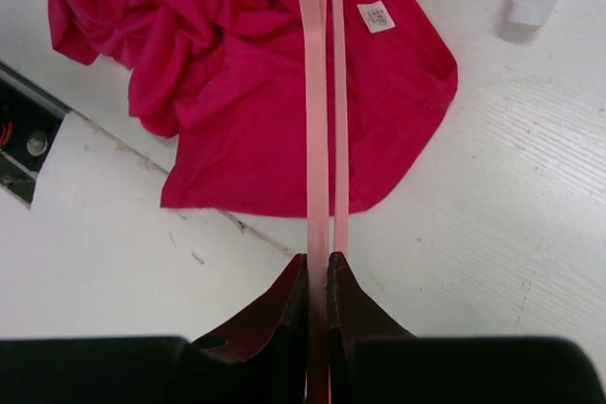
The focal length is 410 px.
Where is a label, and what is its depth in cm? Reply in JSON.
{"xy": [377, 17], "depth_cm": 34.3}
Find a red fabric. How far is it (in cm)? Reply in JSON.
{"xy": [204, 26], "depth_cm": 35.4}
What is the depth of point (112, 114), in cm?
44.8
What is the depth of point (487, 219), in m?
0.33
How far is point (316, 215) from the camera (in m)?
0.14
